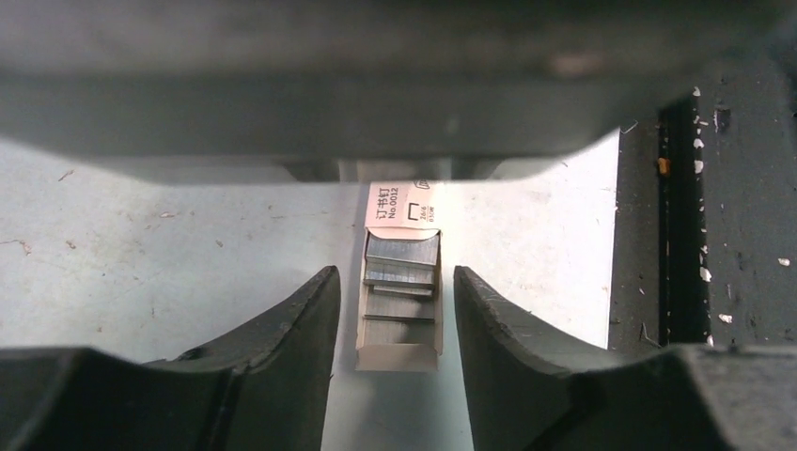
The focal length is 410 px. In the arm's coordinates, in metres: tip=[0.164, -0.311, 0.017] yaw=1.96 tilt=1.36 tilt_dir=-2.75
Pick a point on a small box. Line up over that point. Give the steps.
Small box: at (399, 312)
Going straight down, the gripper lands at: (396, 281)
Error right in the picture ~ 0.002 m
Error up in the picture ~ -0.012 m
Picture right, in the arm's axes = (cos(yaw), sin(yaw)) = (cos(1.96), sin(1.96)) = (-0.379, 0.925)
Picture up, in the arm's axes = (-sin(yaw), cos(yaw)) = (-0.925, -0.379)
Move = error right * picture right + error up * picture up = 0.002 * (-0.379, 0.925) + (-0.012) * (-0.925, -0.379) = (0.010, 0.006) m
New position = tip + move = (0.164, -0.311) + (0.010, 0.006) = (0.174, -0.305) m
Length of the move = sqrt(0.010**2 + 0.006**2) = 0.012 m
Lined up before the move (within 0.02 m)? 0.012 < 0.02, so yes
